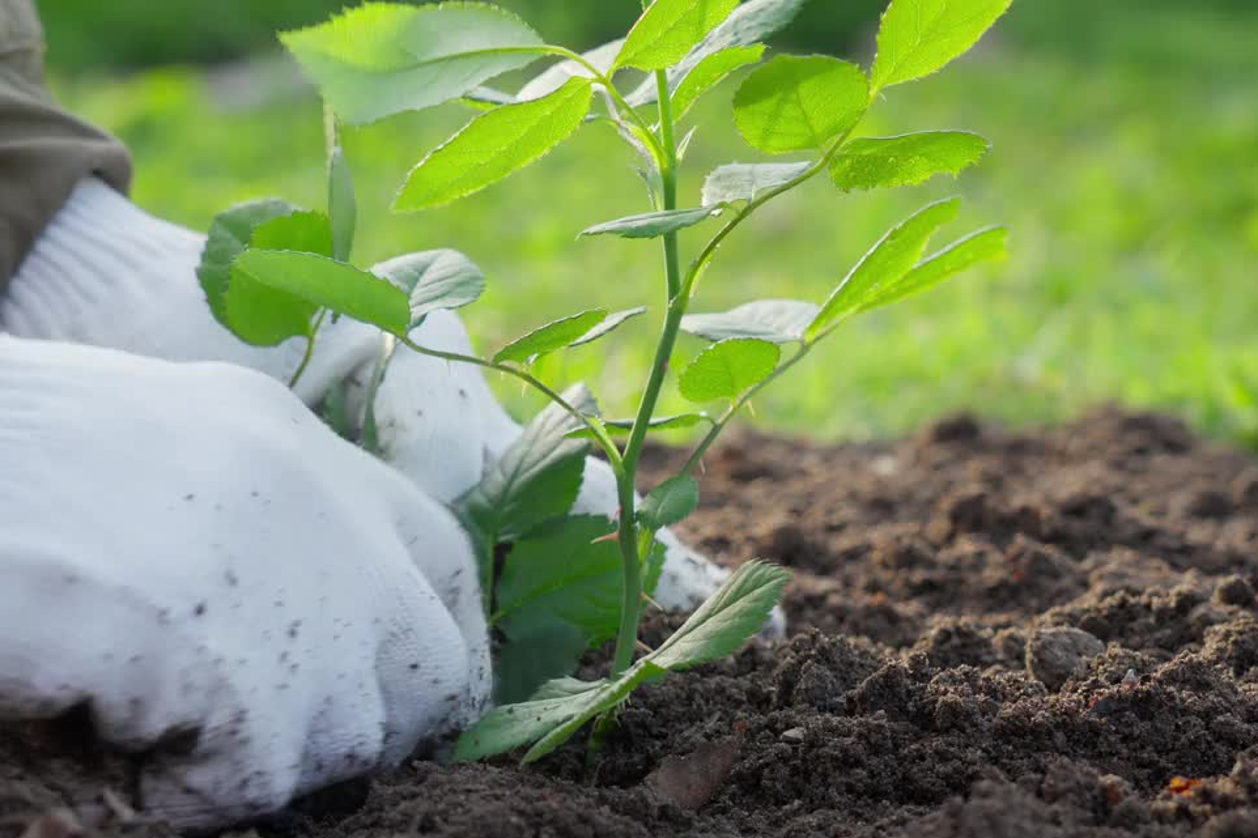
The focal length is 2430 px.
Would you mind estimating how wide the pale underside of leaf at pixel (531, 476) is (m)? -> 0.021
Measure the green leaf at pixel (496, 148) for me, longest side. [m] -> 0.047
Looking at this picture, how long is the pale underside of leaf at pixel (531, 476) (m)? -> 0.044
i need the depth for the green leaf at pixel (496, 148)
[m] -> 0.509
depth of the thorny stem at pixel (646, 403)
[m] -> 0.538
